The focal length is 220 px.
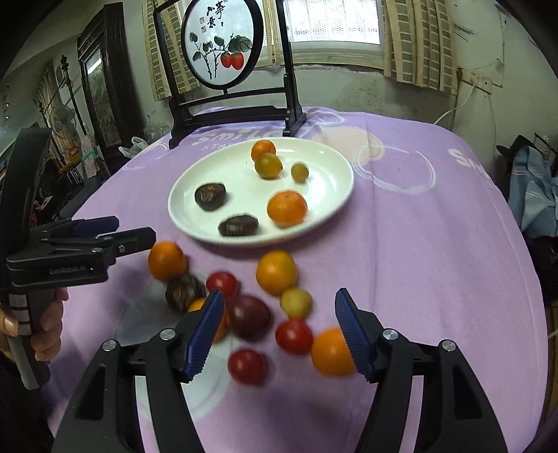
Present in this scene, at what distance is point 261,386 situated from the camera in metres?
0.139

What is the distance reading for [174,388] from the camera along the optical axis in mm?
47

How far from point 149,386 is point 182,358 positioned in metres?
0.020

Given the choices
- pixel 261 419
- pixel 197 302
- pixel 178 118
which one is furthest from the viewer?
pixel 178 118

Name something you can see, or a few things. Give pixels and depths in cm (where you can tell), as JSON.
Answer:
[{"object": "white plate", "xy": [328, 209]}, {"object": "dark wooden stand", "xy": [241, 112], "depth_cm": 46.8}, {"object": "round painted screen", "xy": [220, 45]}]

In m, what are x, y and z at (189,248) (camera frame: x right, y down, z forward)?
(-0.110, 0.014, 0.246)

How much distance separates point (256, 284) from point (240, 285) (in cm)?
1.7

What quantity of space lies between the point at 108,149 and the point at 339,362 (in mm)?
2035

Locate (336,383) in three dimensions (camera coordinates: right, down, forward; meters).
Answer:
(0.043, 0.113, 0.134)

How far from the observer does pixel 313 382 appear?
13.8 centimetres

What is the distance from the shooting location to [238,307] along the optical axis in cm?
15.4

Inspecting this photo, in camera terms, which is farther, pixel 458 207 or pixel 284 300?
pixel 458 207

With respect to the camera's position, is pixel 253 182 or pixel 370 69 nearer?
pixel 253 182

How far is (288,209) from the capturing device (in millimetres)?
218

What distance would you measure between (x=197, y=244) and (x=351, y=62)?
3.320 feet

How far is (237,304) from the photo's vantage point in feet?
0.508

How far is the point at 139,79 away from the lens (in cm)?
96.8

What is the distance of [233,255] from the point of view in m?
0.231
